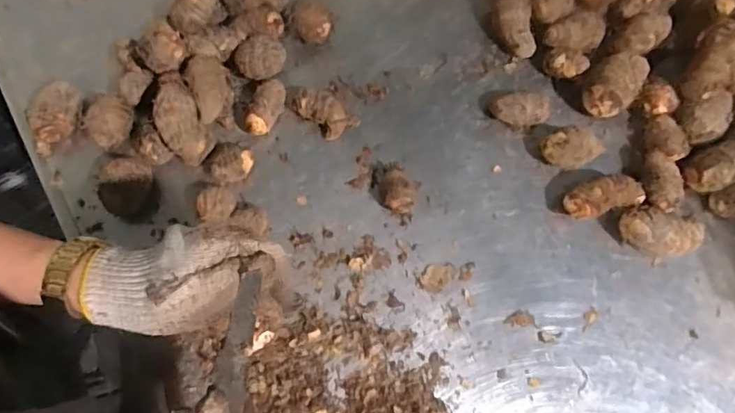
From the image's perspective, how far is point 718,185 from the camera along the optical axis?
0.58 m

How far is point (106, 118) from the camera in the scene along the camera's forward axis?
533mm

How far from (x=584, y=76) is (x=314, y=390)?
1.531ft

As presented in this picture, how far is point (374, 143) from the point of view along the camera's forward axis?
598 millimetres

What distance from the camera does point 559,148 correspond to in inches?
22.80

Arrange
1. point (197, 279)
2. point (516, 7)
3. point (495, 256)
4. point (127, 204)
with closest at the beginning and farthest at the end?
point (197, 279) < point (127, 204) < point (495, 256) < point (516, 7)

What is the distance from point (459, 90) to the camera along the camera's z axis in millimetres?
629

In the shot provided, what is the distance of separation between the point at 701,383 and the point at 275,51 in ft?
1.87

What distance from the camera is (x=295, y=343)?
514mm

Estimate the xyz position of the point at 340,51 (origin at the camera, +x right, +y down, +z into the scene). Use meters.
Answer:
(-0.035, -0.190, 0.627)

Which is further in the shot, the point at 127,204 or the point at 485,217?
the point at 485,217

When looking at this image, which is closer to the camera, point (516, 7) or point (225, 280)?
point (225, 280)

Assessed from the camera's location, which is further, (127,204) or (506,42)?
(506,42)

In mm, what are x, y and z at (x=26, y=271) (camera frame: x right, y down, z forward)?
(-226, 43, 315)

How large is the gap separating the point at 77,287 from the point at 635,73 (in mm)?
593

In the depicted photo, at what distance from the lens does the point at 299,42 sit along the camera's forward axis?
24.32 inches

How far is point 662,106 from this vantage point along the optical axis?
1.997ft

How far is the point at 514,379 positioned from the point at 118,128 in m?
0.50

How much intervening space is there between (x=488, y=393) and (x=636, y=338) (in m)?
0.17

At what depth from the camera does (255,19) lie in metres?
0.59

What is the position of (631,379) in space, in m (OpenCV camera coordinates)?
(0.265, 0.177, 0.544)

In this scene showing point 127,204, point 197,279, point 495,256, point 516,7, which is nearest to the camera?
point 197,279

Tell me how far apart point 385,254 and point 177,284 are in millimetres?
288
